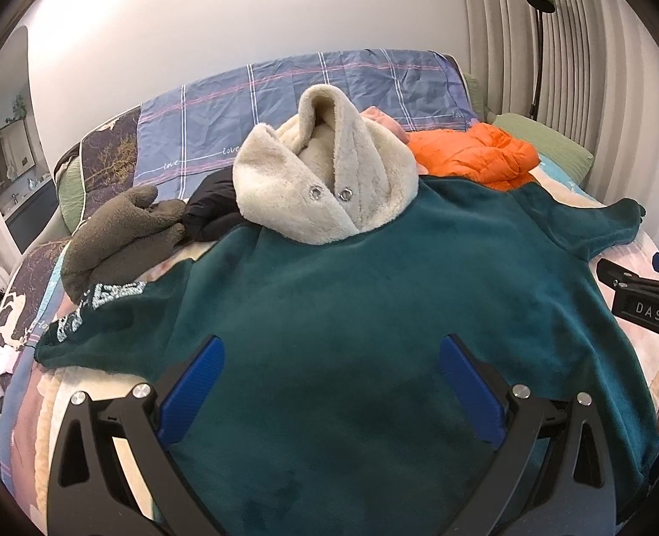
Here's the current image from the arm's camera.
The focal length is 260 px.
Prompt: Give the depth of the big dark green fleece hoodie at (352,315) relative to the camera. In metres, please. Return JSON.
Response: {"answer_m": 0.251}

Prompt: Estimate the camera's range to the checked purple pillow at (287,93). In metres, please. Return JSON.
Response: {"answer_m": 0.866}

Prompt: So how far away from us is the olive-brown fleece garment at (117,234) in this picture (metres)? Return JSON.
Response: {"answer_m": 0.309}

